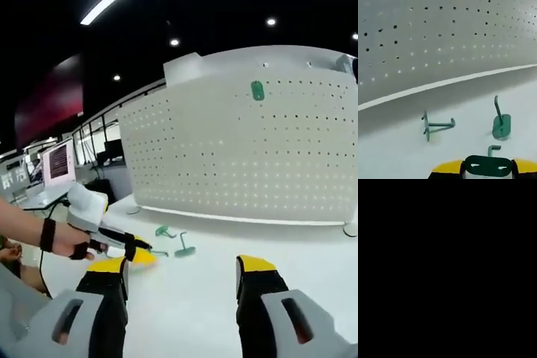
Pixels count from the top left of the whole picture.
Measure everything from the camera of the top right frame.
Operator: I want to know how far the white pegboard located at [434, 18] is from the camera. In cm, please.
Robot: approx. 20.0 cm
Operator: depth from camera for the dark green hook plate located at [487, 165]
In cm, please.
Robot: approx. 9.4 cm
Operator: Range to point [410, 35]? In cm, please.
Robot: approx. 19.9 cm
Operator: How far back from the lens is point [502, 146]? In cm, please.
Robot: approx. 13.5 cm
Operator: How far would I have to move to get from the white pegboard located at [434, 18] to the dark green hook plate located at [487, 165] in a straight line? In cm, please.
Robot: approx. 22.3 cm
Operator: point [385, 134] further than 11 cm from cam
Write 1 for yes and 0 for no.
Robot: 1
